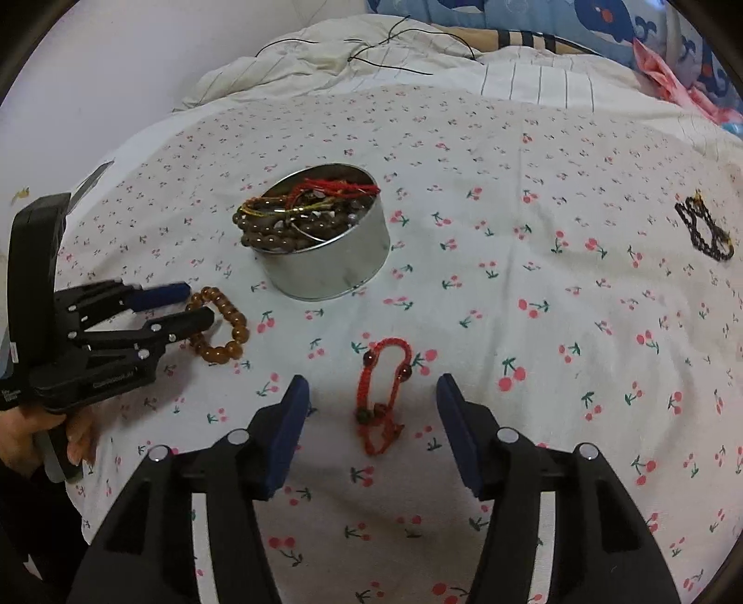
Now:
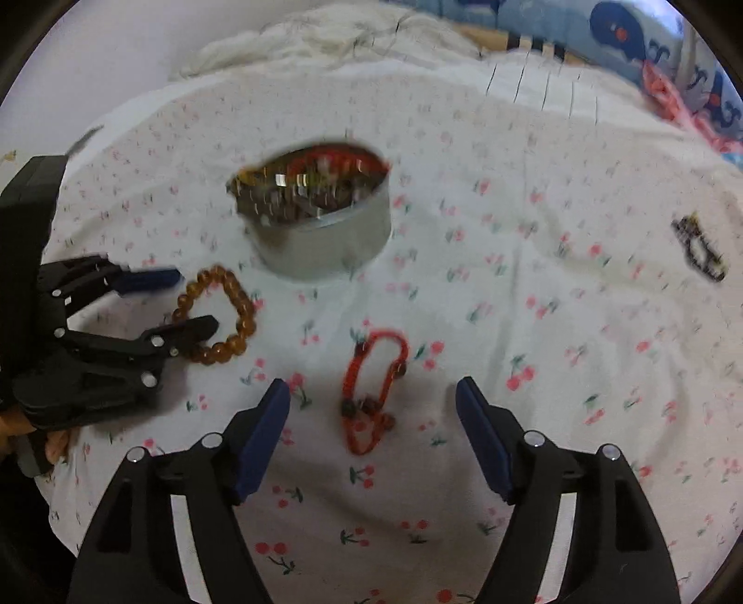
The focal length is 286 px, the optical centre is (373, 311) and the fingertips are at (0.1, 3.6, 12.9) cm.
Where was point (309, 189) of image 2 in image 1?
[308, 213]
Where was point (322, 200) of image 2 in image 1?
[320, 223]
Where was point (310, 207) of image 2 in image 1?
[309, 232]
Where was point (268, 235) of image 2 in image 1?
[275, 260]
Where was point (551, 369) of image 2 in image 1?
[545, 368]
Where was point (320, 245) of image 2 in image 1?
[323, 265]
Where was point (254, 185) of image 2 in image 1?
[258, 215]
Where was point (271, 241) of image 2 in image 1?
[278, 265]
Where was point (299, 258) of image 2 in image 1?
[305, 279]
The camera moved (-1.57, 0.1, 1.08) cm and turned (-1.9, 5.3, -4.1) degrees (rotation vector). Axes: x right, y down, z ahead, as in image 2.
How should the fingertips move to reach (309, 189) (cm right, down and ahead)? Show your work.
Match in image 1: (308, 213)
Lens distortion: small
Without the rotation = (308, 213) rotated by (1.9, -5.3, 4.1) degrees = (286, 194)
Shift in x = 286 - 309 = -23 px
Pixels from centre = 286 - 373 = -87 px
Depth = (focal length * move right - pixels from centre * move ahead) / shift = (286 * (-1.57) - (-87) * 1.08) / (-23) = (-449.02 - (-93.96)) / (-23) = -355.06 / (-23) = 15.4 cm
Right of the camera: about -3.8 cm
Down from the camera: about -7.2 cm
Offset = (right, down, depth) - fingertips = (-3.8, -7.2, 15.4) - (0.1, 3.6, 12.9) = (-3.9, -10.8, 2.5) cm
Would closing now pinch that exact spot? no
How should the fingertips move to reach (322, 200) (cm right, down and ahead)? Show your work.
Match in image 1: (320, 223)
Lens distortion: small
Without the rotation = (320, 223) rotated by (1.9, -5.3, 4.1) degrees = (298, 206)
Shift in x = 298 - 322 = -24 px
Pixels from centre = 298 - 373 = -75 px
Depth = (focal length * move right - pixels from centre * move ahead) / shift = (286 * (-1.57) - (-75) * 1.08) / (-24) = (-449.02 - (-81)) / (-24) = -368.02 / (-24) = 15.3 cm
Right of the camera: about -2.9 cm
Down from the camera: about -6.3 cm
Offset = (right, down, depth) - fingertips = (-2.9, -6.3, 15.3) - (0.1, 3.6, 12.9) = (-3.0, -9.9, 2.4) cm
Would closing now pinch that exact spot? no
